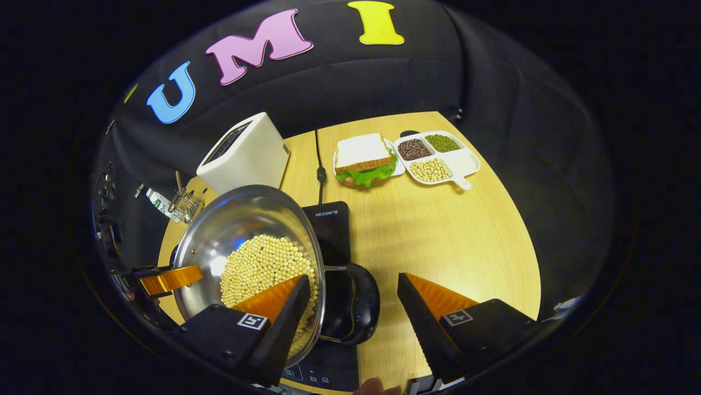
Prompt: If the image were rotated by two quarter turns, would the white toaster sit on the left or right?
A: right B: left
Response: A

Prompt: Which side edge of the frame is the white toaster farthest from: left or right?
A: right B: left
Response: A

